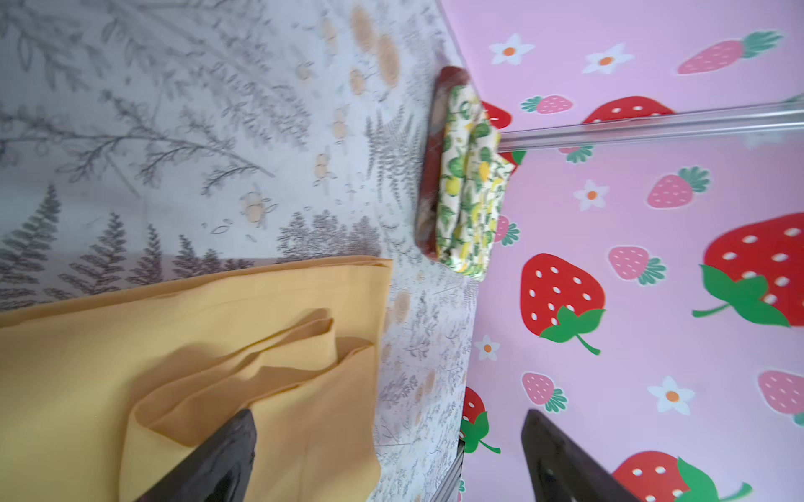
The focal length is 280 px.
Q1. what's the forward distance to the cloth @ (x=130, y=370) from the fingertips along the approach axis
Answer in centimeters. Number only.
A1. 2.8

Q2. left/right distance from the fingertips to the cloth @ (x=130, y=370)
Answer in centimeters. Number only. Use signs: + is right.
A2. -11.0

